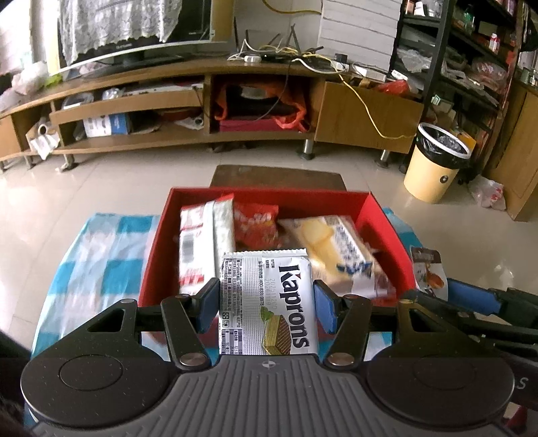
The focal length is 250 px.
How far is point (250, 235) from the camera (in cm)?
26.4
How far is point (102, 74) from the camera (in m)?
0.752
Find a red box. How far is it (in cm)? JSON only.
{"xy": [153, 255], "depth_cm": 22.8}
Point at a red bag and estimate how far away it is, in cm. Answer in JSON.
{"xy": [256, 225], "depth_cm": 28.2}
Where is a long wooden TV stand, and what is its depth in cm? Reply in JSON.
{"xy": [202, 101], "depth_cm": 73.9}
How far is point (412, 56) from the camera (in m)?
0.813
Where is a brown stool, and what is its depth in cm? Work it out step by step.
Pixel: (279, 176)
Endpoints: (213, 175), (342, 180)
Span in pixels = √((342 - 213)² + (180 - 175)²) = 129 px
Actual span ≈ 27.3 cm
Distance = focal length × actual span / span in pixels = 250 × 27.3 / 129 = 52.9 cm
